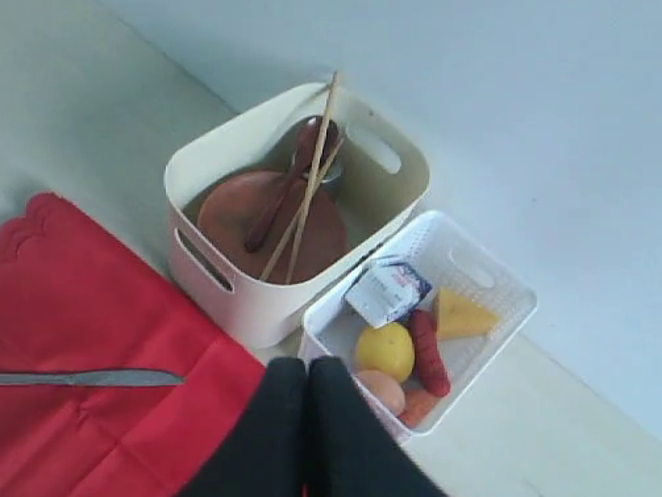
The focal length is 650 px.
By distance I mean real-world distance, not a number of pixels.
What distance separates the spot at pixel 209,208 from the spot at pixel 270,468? About 22.5 in
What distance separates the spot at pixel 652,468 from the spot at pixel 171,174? About 22.0 in
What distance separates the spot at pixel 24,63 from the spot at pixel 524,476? About 29.2 in
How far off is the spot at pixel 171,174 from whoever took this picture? About 22.7 in
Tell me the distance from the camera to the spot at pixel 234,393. About 24.0 in
